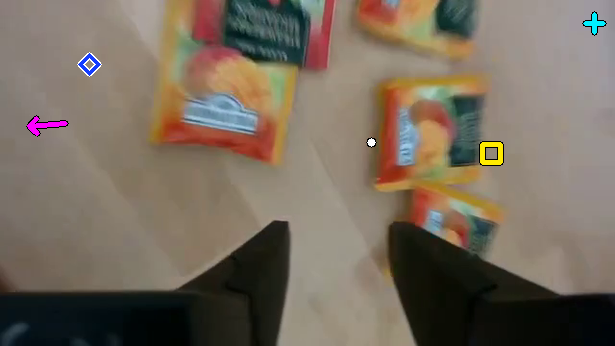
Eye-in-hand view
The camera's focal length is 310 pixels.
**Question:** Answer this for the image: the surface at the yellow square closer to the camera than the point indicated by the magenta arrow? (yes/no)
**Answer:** no

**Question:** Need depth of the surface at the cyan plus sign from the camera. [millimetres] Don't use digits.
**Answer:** two hundred one millimetres

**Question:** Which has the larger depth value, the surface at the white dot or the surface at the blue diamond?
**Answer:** the surface at the white dot

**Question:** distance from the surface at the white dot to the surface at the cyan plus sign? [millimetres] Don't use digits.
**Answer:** one hundred seventy-three millimetres

